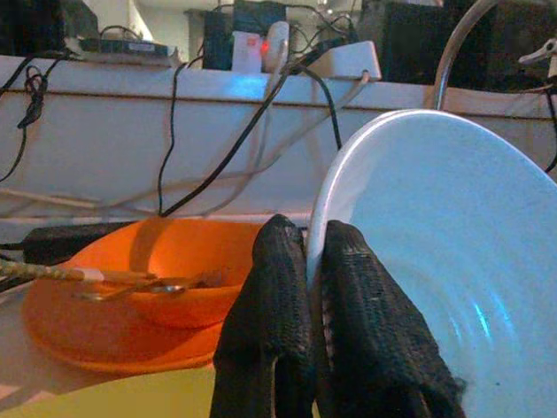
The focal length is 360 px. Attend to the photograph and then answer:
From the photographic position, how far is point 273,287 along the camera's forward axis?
6.6cm

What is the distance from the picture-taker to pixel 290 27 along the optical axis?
486 millimetres

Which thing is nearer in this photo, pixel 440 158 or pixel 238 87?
pixel 440 158

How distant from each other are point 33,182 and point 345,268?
0.49 meters

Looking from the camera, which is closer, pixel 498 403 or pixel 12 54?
pixel 498 403

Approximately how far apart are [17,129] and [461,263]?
0.49 meters

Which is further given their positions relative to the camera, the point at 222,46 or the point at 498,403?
the point at 222,46

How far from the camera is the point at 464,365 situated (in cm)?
15.2

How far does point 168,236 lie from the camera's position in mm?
383

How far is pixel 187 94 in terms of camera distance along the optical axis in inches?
17.66

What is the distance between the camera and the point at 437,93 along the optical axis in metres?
0.48

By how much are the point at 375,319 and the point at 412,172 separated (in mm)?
97

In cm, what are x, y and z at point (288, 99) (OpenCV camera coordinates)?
(1.3, -14.6, 47.6)

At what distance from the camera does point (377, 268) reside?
0.07 m

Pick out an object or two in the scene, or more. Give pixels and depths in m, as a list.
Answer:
- orange bowl (185,273): 0.368 m
- orange plate (101,333): 0.255 m

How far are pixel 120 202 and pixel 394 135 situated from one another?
0.42 m

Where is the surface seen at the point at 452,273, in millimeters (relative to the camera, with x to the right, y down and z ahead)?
(80, 30, 163)

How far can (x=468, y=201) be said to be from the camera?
15.5 centimetres
